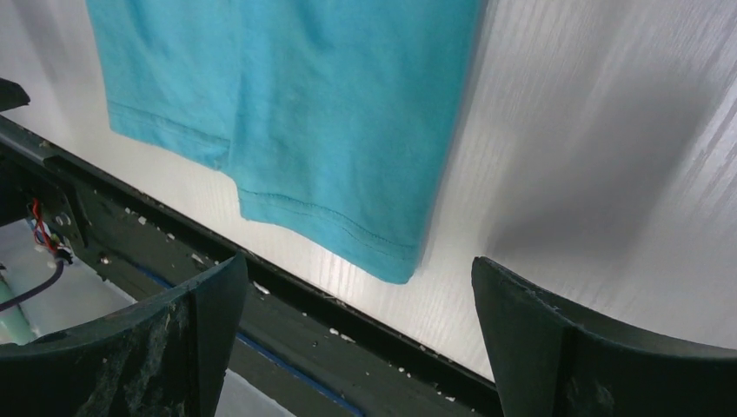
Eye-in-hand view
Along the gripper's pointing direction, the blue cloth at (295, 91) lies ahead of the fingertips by 0.062 m.
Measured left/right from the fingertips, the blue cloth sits 0.027 m left.
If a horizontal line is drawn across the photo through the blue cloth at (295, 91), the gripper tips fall below it.
